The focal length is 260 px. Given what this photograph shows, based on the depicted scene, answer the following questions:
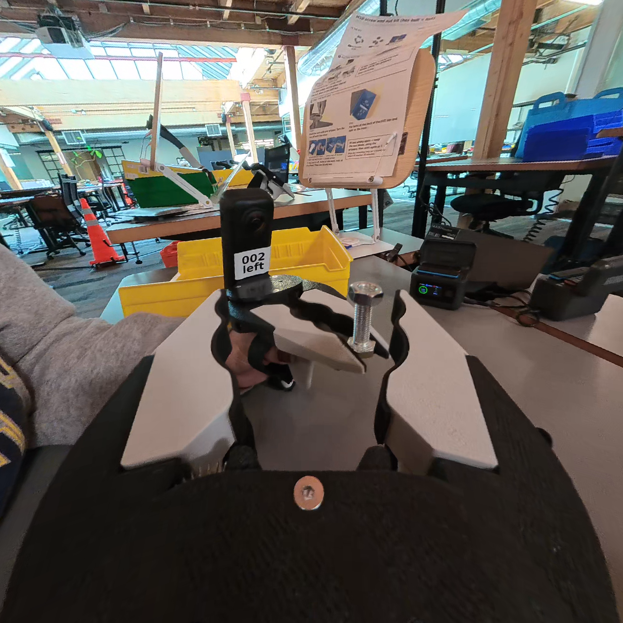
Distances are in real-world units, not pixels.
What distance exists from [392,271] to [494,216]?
2.13 metres

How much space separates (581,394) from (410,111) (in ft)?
1.75

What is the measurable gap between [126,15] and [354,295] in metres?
6.95

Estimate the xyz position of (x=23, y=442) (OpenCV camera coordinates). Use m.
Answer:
(-0.237, 0.108, 0.215)

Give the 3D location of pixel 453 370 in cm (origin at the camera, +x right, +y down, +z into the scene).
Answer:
(4.5, 1.8, 8.2)

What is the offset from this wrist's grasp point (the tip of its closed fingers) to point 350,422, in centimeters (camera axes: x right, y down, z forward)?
(3.7, 11.7, 9.2)

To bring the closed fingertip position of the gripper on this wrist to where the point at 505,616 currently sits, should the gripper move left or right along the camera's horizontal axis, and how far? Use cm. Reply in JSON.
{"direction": "right", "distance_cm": 2.8}

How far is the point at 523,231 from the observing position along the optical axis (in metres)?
2.82

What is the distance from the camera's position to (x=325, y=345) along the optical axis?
159mm

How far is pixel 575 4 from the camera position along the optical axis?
3.33 metres

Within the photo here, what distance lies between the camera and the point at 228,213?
211 mm

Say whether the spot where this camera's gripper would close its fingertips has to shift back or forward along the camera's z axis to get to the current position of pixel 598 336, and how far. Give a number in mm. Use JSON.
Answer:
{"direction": "forward", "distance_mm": 164}

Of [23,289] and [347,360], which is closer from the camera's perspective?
[347,360]

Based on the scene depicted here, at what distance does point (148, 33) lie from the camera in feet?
14.27

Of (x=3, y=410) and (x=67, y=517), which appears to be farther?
(x=3, y=410)

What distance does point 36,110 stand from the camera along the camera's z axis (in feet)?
15.99

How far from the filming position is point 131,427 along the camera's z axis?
6.6 centimetres

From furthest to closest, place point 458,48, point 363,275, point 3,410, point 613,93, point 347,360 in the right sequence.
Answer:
point 458,48
point 613,93
point 363,275
point 3,410
point 347,360

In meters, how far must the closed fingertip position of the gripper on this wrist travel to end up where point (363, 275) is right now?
0.40

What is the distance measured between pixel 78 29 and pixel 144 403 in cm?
652.4

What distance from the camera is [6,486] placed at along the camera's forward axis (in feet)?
0.64

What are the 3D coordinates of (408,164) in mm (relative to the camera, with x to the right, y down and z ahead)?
(195, -293, 524)

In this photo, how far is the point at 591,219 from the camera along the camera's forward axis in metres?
1.14

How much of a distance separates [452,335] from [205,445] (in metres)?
0.35

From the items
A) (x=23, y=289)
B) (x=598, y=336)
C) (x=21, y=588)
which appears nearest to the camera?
(x=21, y=588)

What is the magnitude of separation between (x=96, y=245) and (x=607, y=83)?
541.3 cm
